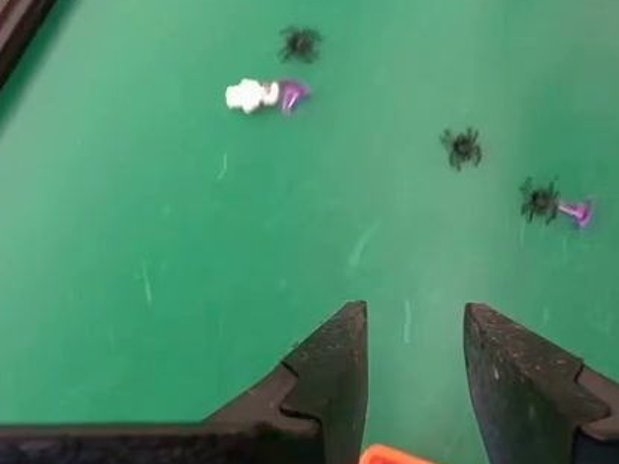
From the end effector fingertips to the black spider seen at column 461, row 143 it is 27 cm.
